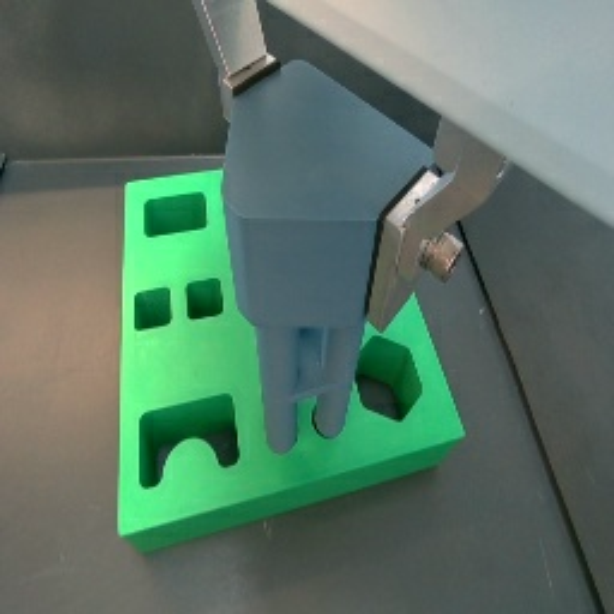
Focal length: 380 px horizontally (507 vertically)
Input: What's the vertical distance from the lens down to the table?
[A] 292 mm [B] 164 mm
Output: [A]
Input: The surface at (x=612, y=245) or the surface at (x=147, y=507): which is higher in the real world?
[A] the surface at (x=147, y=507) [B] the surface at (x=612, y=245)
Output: [B]
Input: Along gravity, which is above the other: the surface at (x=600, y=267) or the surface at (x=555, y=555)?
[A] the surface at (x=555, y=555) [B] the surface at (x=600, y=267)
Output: [B]
